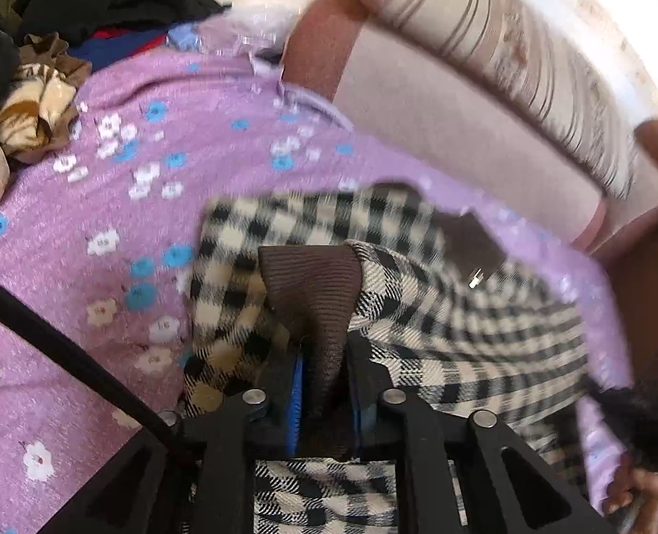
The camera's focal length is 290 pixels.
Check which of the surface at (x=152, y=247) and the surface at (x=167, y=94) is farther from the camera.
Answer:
The surface at (x=167, y=94) is more distant.
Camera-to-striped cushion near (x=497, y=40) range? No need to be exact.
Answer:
The camera is 30 cm from the striped cushion near (x=497, y=40).
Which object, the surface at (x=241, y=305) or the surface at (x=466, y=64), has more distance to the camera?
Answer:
Probably the surface at (x=466, y=64).
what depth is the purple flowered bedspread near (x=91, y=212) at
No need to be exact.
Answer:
Close to 18 cm.
